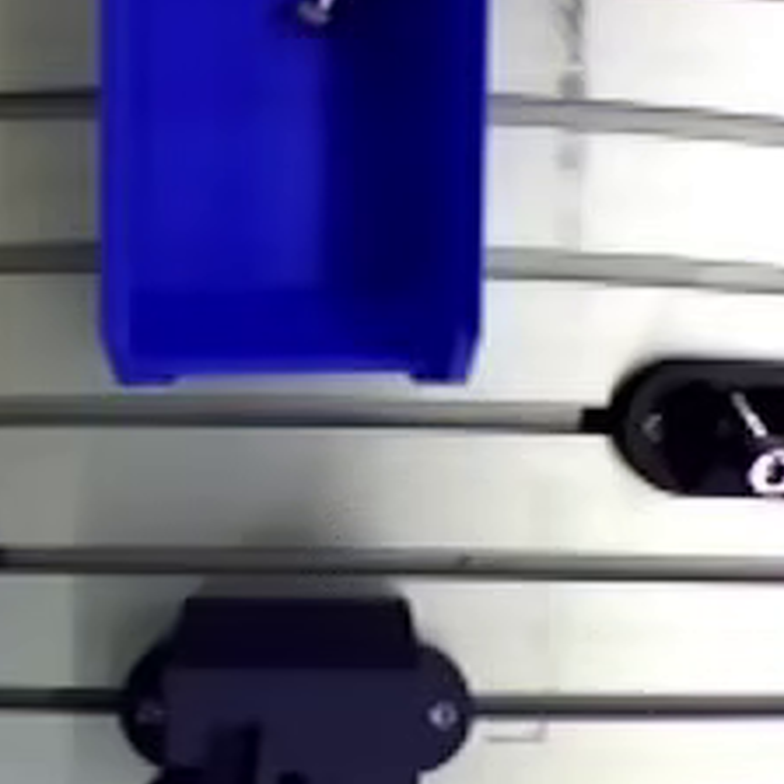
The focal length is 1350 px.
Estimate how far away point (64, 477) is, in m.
0.435
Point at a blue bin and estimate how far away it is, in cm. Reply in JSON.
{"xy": [292, 131], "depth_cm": 40.1}
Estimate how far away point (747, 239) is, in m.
0.419
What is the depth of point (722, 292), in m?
0.424
